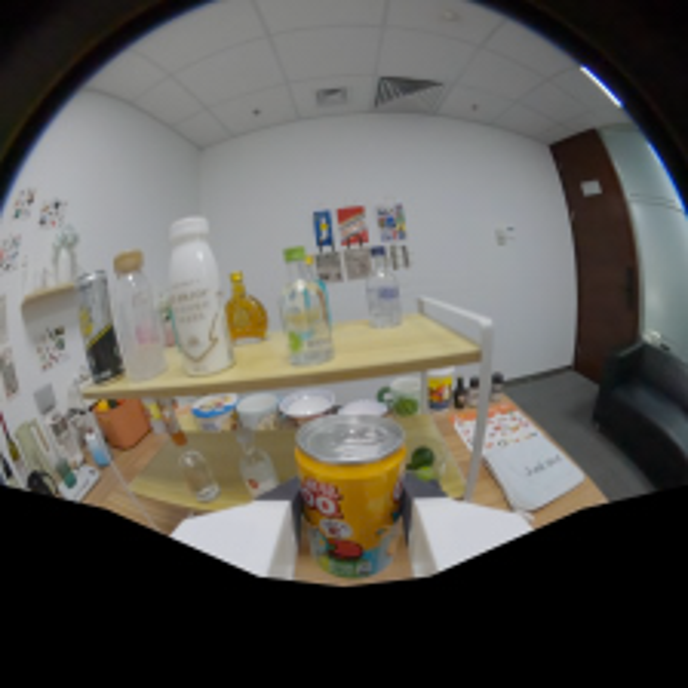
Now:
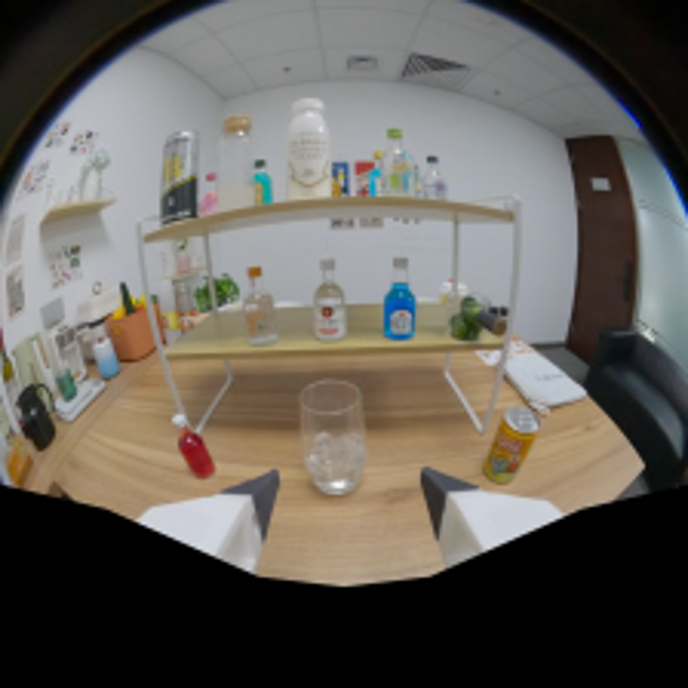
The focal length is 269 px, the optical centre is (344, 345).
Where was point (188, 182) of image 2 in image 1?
[103, 336]
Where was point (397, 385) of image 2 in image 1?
hidden
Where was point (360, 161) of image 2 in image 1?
[342, 207]
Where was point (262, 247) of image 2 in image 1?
hidden
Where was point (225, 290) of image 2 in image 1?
hidden
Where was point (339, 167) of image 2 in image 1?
[321, 216]
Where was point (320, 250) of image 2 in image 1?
hidden
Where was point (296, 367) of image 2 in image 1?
hidden
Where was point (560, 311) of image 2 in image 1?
[564, 334]
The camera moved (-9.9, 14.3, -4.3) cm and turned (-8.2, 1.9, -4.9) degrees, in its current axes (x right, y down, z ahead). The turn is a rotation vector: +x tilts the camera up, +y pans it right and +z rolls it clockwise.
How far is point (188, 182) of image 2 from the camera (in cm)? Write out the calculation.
Same point in image 1: (103, 336)
Lens distortion: too large to triangulate
Estimated depth ≈ 24.8 cm
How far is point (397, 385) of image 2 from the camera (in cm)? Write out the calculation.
Same point in image 1: hidden, so can't triangulate
Estimated depth ≈ 52.4 cm
